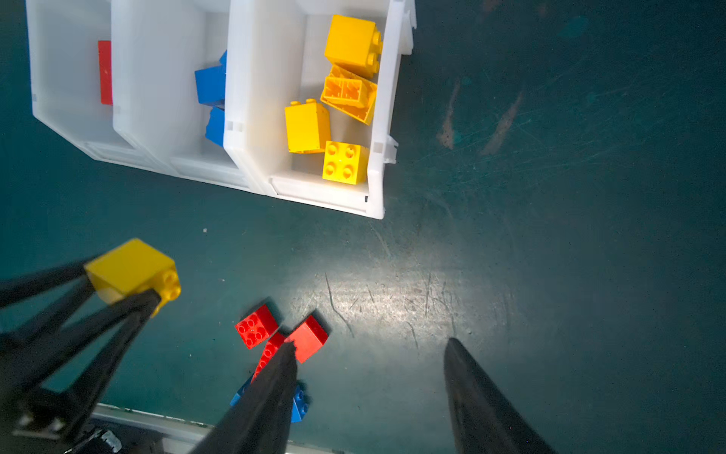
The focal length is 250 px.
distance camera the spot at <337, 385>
29.9 centimeters.
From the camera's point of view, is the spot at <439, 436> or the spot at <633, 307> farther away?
The spot at <439, 436>.
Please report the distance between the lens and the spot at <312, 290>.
29.2 centimeters.
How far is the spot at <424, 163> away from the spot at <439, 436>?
27.2 centimeters.
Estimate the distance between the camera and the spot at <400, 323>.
27.0 centimeters.
